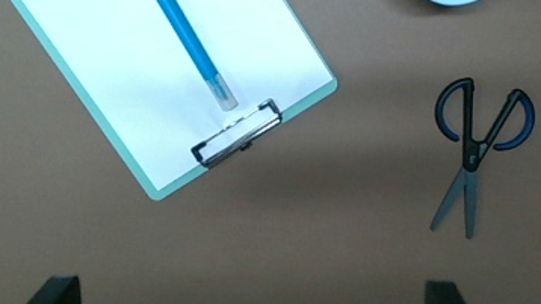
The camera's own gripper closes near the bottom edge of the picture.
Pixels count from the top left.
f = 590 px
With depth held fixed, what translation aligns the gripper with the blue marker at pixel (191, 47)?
0.085 meters left / 0.047 meters up

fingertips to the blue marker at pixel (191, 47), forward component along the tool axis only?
~0.396 meters

